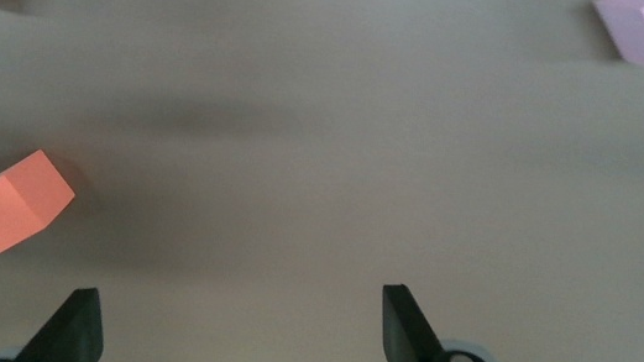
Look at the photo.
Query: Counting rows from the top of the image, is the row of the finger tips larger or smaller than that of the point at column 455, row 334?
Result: Smaller
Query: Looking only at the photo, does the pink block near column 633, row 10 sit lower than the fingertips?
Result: No
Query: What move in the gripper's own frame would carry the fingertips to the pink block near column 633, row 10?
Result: Right: 0.274 meters, up: 0.116 meters and forward: 0.193 meters
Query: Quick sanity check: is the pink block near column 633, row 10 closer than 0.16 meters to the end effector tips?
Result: No
